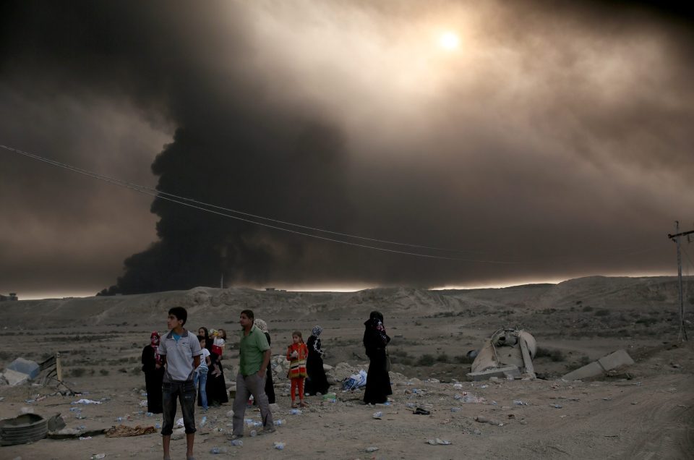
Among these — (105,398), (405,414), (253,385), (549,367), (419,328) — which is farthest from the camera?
(419,328)

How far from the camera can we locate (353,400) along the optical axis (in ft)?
44.4

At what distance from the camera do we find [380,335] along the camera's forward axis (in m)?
12.7

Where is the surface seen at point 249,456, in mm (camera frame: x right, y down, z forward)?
(-1438, 3316, 8227)

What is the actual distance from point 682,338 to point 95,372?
92.9 feet

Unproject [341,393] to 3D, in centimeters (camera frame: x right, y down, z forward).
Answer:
(-14, 436, 1492)

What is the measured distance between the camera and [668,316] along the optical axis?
50625 mm

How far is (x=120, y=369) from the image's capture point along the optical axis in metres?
26.0

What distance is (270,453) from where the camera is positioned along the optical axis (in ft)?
27.3

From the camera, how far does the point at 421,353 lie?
101 feet

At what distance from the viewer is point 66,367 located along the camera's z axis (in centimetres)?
2739

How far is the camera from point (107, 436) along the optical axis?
10.1m

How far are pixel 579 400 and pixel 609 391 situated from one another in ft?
6.23

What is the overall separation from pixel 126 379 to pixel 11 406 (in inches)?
319

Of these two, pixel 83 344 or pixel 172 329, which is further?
pixel 83 344

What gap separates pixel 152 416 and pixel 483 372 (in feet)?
37.6

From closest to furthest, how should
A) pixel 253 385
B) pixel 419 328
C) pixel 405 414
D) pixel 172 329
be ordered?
pixel 172 329
pixel 253 385
pixel 405 414
pixel 419 328

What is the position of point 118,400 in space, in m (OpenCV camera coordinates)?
(-6.45, 4.81, 15.84)

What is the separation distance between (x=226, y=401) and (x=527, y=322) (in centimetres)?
4369

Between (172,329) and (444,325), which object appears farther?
(444,325)

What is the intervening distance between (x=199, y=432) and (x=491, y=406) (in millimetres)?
6316

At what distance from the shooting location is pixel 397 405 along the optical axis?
12.5m

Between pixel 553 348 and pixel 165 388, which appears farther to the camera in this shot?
pixel 553 348
